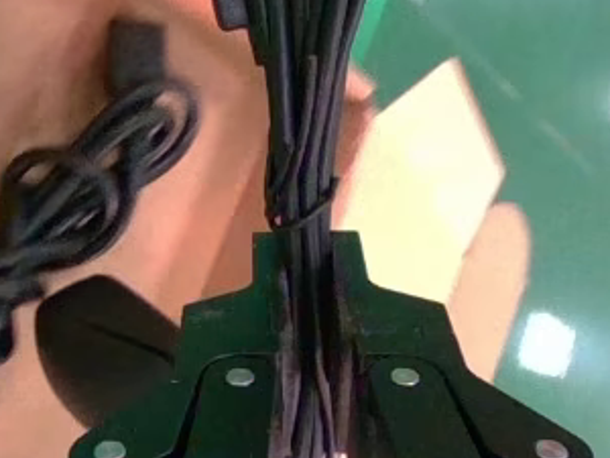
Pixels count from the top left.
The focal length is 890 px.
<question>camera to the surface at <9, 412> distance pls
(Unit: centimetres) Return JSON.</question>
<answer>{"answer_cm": 30.9}</answer>
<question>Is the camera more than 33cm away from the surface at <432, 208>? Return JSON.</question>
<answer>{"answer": true}</answer>
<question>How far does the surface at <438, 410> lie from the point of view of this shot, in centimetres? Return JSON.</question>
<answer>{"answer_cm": 10.7}</answer>
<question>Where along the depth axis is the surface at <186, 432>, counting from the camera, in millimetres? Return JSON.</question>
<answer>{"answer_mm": 107}</answer>
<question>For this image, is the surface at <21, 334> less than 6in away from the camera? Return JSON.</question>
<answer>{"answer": false}</answer>
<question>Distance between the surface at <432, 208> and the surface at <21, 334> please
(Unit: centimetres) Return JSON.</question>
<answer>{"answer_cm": 22.6}</answer>
